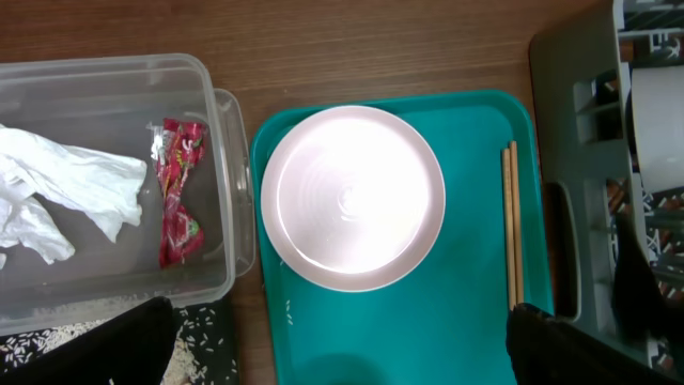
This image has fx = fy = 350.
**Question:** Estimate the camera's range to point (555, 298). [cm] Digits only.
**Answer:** 39.4

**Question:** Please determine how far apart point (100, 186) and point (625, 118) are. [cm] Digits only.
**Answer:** 46.4

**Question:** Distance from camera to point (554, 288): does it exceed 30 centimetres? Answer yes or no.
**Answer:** yes

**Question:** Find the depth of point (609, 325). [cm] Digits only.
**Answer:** 34.0

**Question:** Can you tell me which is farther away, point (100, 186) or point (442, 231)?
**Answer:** point (442, 231)

